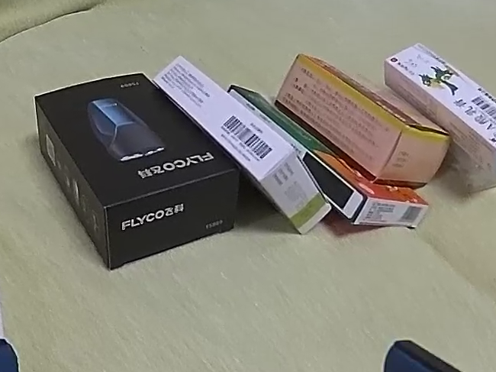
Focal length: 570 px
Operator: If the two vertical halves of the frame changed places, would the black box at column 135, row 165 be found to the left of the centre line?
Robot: No
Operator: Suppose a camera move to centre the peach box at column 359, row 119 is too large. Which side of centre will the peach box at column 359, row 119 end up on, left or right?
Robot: Left
